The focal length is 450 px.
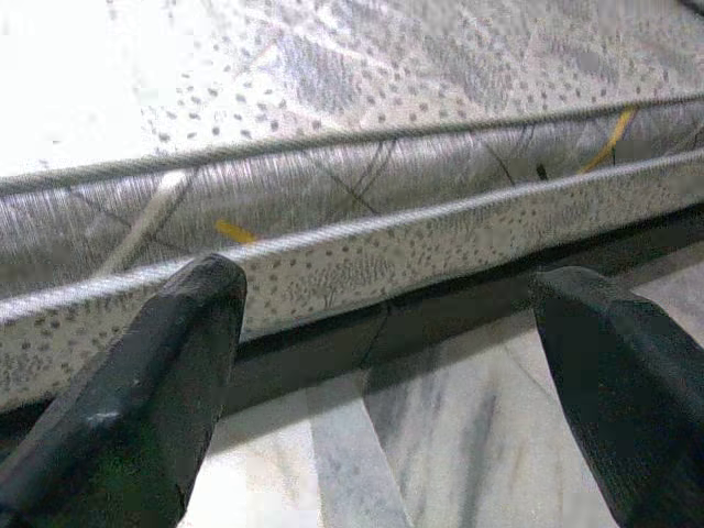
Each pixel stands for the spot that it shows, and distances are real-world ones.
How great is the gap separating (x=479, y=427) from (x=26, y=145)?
0.651 metres

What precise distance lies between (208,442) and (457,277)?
49.5 centimetres

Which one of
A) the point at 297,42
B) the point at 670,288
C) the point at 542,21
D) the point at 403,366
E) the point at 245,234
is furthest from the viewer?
the point at 670,288

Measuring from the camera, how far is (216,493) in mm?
548

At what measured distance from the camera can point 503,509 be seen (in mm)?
619

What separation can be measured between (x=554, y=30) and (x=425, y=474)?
23.19 inches

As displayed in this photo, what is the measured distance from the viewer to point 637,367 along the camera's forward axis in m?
0.065

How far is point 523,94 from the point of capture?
41.6 centimetres

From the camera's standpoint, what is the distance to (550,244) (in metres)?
0.590

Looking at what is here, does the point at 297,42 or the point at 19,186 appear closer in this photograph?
the point at 19,186

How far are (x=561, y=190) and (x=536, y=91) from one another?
4.12 inches

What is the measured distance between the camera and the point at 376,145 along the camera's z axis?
0.335 m

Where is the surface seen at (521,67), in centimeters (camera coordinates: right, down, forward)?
(16.9, -19.1, 44.5)

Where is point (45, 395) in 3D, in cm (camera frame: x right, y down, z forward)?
(-24.5, 10.9, 35.6)

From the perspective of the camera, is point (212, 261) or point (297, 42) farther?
point (297, 42)

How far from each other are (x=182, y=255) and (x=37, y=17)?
0.736ft

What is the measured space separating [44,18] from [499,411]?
72.3cm

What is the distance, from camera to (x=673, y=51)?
1.812 ft

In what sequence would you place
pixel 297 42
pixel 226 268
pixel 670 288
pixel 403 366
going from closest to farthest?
pixel 226 268 → pixel 297 42 → pixel 403 366 → pixel 670 288

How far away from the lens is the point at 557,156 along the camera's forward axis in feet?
1.394

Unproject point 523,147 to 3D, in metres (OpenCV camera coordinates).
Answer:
(0.151, -0.098, 0.397)

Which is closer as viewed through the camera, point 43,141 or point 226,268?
point 226,268

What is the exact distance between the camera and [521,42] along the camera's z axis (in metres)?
0.478
